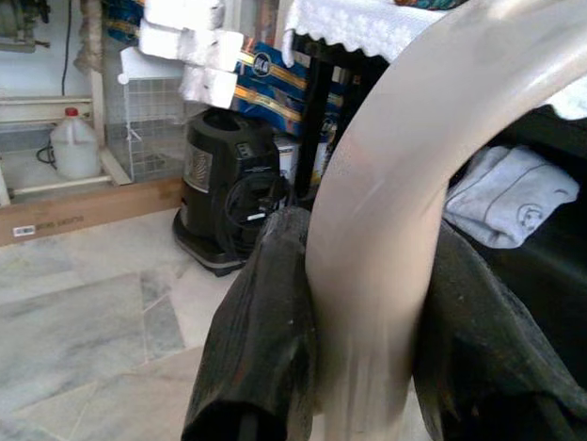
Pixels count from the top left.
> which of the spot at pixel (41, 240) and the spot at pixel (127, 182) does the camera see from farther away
spot at pixel (127, 182)
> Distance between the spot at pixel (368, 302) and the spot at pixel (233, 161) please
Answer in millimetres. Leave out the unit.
874
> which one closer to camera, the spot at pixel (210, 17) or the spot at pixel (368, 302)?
spot at pixel (368, 302)
